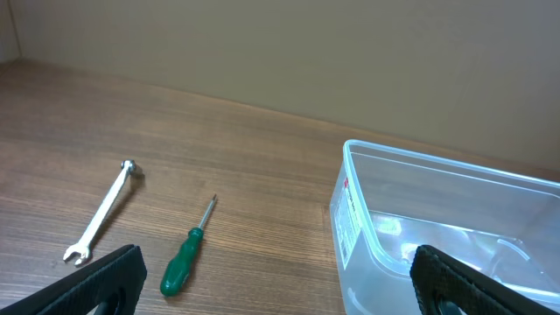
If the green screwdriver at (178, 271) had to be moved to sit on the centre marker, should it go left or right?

right

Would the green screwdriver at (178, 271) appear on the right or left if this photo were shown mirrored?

right

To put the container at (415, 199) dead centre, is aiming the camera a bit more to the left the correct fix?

no

